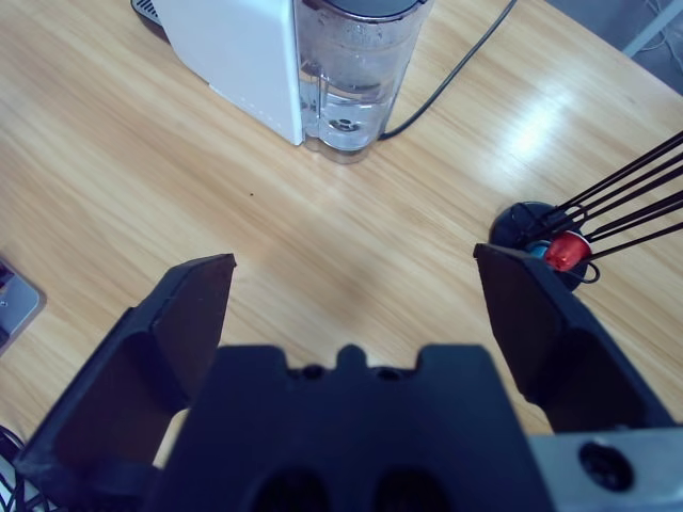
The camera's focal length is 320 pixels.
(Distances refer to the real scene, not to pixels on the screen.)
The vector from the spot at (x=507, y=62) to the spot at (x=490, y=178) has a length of 176 millimeters.
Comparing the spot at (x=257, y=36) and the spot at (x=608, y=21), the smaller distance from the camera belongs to the spot at (x=257, y=36).
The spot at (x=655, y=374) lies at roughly 333 millimeters from the camera.
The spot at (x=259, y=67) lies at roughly 270 millimeters from the camera.
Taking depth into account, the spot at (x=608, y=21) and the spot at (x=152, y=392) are 2444 millimeters apart.
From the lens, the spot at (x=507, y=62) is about 411 millimeters away.
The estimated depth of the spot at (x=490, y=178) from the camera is 369 millimeters.
